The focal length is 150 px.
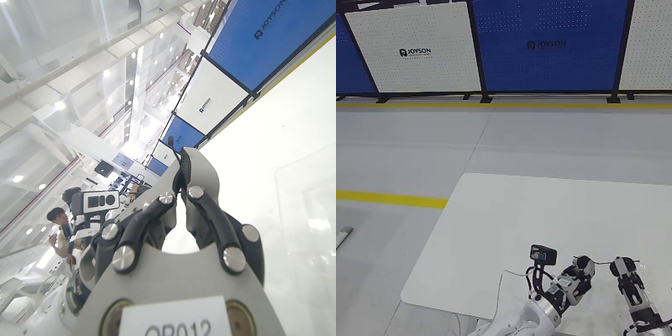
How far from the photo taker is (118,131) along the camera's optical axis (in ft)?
24.639

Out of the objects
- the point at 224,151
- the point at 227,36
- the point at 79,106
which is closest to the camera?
the point at 224,151

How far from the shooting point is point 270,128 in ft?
0.936

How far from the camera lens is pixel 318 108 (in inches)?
7.92

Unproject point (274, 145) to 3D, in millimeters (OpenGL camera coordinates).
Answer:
(207, 44, -251)

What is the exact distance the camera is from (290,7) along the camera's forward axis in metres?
1.179

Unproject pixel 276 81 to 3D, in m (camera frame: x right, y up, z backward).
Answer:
(1.368, 1.085, -1.586)

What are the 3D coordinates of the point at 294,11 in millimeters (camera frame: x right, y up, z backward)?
(1257, 1556, -1186)

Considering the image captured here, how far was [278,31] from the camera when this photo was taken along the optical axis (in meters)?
1.340

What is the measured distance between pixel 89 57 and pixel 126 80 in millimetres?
1775

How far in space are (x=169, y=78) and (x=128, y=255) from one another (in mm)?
8402

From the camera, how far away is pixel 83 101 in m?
5.596

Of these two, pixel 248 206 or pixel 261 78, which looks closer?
pixel 248 206

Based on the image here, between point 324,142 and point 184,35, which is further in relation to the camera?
point 184,35

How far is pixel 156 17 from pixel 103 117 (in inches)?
183.05

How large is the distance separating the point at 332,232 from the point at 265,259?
0.246 ft

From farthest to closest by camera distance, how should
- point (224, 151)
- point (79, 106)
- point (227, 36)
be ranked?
point (79, 106) → point (227, 36) → point (224, 151)

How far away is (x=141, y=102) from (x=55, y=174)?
5146 millimetres

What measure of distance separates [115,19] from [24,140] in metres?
5.181

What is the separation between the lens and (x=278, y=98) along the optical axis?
31.4cm

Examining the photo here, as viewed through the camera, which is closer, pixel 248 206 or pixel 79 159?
pixel 248 206

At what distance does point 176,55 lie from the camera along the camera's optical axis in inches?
268.97

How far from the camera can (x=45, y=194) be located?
6.603 meters
